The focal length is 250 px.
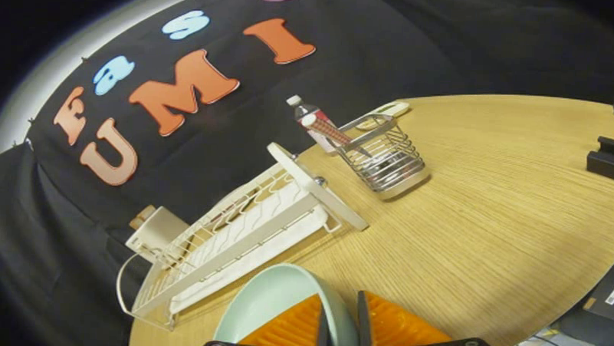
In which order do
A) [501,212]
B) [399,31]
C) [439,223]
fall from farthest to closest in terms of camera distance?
[399,31], [439,223], [501,212]

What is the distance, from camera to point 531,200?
5.12 inches

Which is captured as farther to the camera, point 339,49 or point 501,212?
point 339,49

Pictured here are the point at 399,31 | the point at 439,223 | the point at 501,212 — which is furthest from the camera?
the point at 399,31

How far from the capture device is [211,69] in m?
0.72

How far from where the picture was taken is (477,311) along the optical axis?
91mm

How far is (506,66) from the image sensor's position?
605 millimetres

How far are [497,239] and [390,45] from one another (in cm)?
86.6

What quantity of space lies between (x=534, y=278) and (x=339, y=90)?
807 millimetres

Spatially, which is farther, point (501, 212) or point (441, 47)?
point (441, 47)

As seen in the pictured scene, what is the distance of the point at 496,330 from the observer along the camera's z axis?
73 millimetres

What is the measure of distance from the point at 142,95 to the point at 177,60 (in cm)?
17.9

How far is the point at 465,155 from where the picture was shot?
23.4 cm

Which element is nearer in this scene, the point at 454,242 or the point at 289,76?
the point at 454,242

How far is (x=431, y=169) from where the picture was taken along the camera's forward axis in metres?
0.25

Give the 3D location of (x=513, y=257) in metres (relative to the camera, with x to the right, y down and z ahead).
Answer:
(0.125, 0.054, 0.105)

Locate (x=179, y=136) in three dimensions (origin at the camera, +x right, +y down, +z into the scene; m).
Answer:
(-0.431, -0.157, 0.769)

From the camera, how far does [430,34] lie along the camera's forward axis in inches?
28.76

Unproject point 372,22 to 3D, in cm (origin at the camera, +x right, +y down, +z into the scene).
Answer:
(20.6, -62.7, 71.5)

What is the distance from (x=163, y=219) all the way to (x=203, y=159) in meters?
0.27

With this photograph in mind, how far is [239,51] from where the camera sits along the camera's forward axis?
70.9 centimetres

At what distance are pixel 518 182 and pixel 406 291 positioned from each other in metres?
0.14

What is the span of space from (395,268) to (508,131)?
233 millimetres
